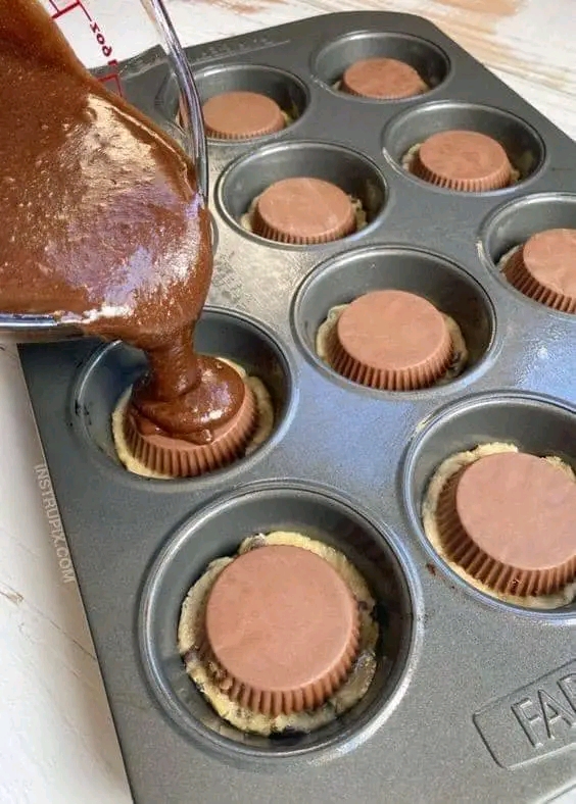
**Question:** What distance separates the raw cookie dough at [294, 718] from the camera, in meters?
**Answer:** 0.303 m

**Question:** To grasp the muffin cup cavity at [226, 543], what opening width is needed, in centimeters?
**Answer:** 7.1 cm

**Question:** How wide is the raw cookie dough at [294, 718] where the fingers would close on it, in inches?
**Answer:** 2.0 in

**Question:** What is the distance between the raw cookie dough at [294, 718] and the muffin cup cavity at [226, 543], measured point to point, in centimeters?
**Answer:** 5.4 cm

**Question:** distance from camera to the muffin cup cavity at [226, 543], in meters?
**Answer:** 0.336 m

